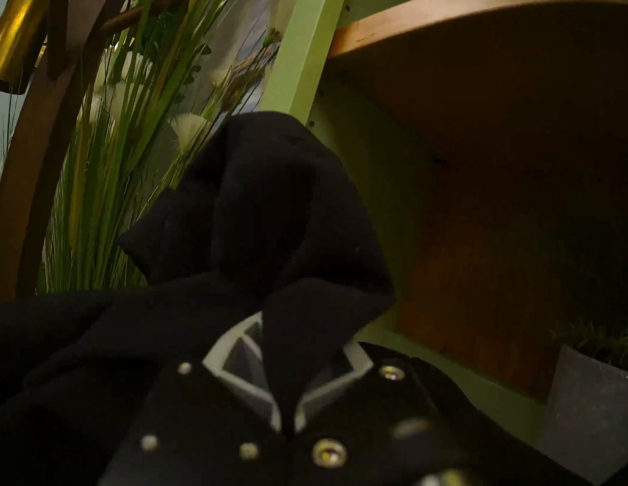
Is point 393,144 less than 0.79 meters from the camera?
yes

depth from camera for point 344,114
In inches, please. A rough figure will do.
It's about 11 inches away.

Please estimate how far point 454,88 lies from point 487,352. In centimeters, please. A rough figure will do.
It's about 29 centimeters.

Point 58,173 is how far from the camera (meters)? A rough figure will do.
Depth: 0.34 meters.

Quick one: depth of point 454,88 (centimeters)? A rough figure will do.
About 22 centimeters from the camera.

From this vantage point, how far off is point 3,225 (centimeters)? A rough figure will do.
Close to 29 centimeters.

